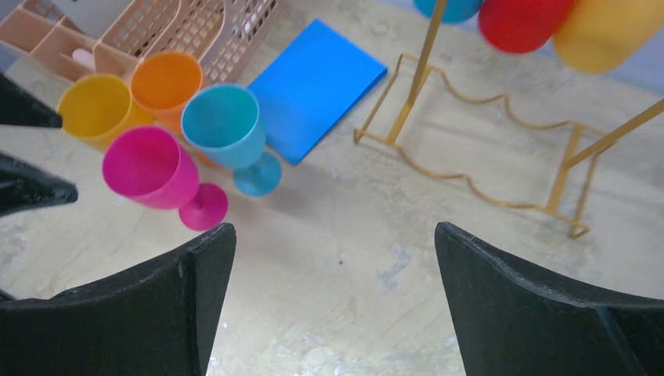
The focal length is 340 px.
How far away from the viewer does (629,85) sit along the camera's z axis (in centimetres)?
55.4

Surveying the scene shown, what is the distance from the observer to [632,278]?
45.8 centimetres

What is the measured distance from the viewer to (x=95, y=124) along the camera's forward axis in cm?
41.6

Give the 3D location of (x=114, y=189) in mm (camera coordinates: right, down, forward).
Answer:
(-230, -5, 346)

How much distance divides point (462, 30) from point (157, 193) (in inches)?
21.96

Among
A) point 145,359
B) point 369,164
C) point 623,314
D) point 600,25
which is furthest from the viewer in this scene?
point 369,164

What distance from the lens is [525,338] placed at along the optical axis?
0.078m

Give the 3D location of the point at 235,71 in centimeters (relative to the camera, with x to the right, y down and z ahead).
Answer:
(-17.4, -20.6, 57.3)

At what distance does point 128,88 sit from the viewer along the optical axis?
15.07 inches

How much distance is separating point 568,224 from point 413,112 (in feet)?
0.924

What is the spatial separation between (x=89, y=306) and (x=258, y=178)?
1.514 ft

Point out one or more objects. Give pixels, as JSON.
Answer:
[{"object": "wine glass rack", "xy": [416, 78]}]

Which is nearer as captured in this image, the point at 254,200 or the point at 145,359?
the point at 145,359

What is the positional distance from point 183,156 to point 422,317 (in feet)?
1.162

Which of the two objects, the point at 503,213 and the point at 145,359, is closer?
the point at 145,359

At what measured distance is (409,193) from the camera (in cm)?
50.5

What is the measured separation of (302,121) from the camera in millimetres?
540

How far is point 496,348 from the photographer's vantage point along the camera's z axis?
0.306 ft
